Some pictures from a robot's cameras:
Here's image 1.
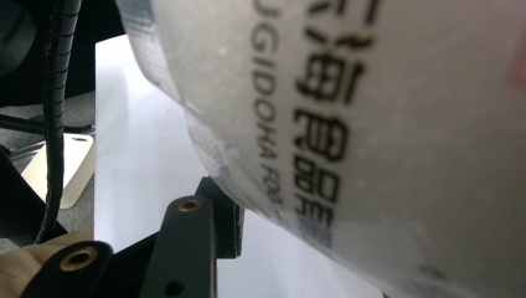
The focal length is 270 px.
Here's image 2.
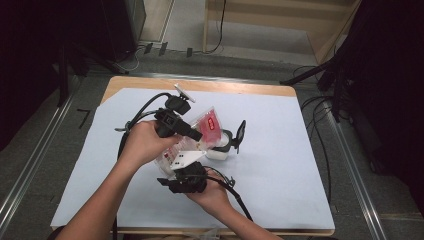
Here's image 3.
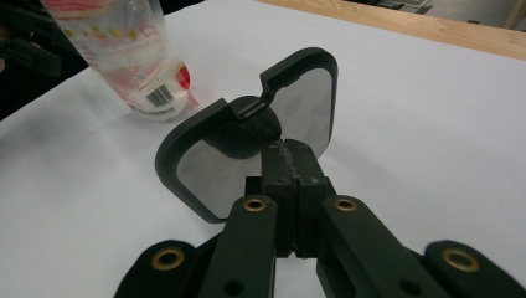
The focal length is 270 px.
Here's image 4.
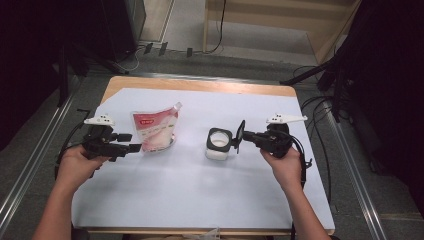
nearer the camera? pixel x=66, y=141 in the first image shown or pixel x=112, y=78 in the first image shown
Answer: Pixel x=112, y=78 in the first image shown is closer.
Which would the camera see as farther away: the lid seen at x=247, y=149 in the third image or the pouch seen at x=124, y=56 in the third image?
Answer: The pouch is the farther one.
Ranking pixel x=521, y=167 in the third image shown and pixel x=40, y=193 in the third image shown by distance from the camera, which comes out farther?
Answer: Probably pixel x=40, y=193 in the third image shown.
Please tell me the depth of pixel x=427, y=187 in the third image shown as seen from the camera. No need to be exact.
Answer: It's about 21 cm away.
